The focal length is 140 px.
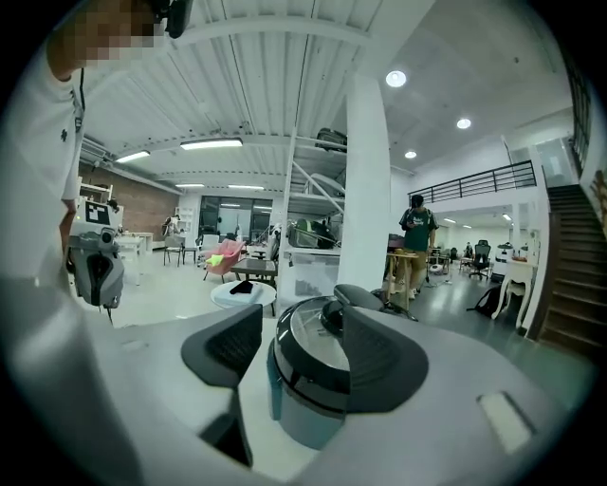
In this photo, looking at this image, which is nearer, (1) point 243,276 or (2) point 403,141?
(1) point 243,276

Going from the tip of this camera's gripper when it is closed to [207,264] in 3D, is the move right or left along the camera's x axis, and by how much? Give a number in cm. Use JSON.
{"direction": "left", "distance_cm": 197.4}

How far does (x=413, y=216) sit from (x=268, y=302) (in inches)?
86.56

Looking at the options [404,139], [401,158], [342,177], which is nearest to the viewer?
[342,177]

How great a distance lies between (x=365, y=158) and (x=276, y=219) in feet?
16.697

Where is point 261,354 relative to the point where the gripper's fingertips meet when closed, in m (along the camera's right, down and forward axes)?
(-0.127, 0.317, 0.264)

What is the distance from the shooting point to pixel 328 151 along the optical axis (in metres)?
1.098

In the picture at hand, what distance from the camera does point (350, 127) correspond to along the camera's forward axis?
985 millimetres

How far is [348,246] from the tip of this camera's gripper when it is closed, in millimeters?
899

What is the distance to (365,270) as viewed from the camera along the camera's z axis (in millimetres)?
891

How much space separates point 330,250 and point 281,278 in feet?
1.493

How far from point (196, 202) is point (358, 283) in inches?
264.95

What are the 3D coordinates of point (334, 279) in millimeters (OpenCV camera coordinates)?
(267, 365, 1210)

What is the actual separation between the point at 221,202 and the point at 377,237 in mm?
6201

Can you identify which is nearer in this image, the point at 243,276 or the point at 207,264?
the point at 207,264

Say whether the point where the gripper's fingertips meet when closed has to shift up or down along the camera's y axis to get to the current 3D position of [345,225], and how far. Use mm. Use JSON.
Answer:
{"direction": "up", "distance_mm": 144}

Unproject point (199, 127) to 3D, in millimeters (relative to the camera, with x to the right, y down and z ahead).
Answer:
(-1899, -2012, 1875)

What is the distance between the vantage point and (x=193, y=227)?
520.1 centimetres

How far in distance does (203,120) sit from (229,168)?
2.238m

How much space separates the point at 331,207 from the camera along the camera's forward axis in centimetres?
141.2

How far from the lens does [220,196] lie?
17.628ft

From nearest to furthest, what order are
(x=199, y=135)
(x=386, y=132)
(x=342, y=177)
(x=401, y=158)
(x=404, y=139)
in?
(x=386, y=132) → (x=342, y=177) → (x=199, y=135) → (x=404, y=139) → (x=401, y=158)

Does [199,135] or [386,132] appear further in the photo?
[199,135]

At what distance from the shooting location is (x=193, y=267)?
3.293 meters

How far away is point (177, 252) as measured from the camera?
125.14 inches

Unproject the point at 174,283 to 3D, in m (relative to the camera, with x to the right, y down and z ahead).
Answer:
(-2.531, 0.896, 2.185)

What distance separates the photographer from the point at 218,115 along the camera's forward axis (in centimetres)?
166.2
